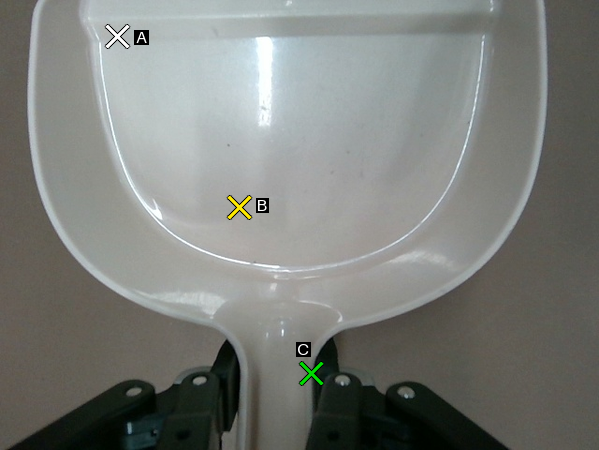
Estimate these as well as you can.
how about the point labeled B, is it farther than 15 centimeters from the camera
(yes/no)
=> yes
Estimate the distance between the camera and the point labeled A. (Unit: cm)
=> 19.1 centimeters
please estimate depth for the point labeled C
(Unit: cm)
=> 13.6 centimeters
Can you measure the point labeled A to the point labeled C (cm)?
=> 19.4 centimeters
